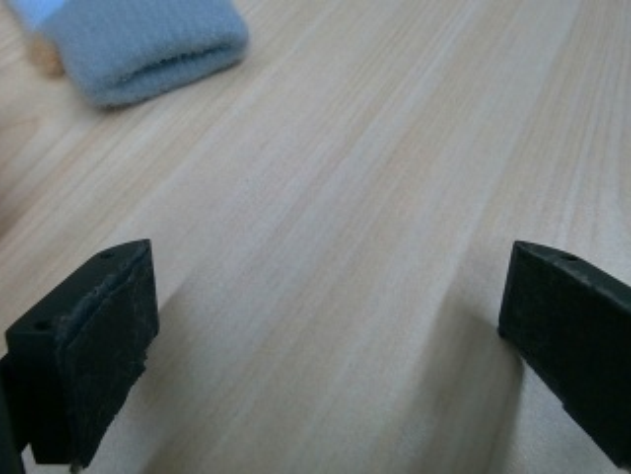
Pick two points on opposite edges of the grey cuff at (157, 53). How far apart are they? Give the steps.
Actual size ~ 5.6 cm
Opposite edges: (60, 53), (243, 53)
Size in the image = 243 - 60 = 183 px
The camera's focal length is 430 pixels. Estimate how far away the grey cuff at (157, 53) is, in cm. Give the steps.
Distance from the camera = focal length * actual size / size in the image = 430 * 5.6 / 183 = 13.2 cm
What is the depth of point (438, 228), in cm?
11.6
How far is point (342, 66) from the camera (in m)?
0.145
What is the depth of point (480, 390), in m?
0.096
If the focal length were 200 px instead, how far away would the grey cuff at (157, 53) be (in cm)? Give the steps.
Distance from the camera = focal length * actual size / size in the image = 200 * 5.6 / 183 = 6.1 cm
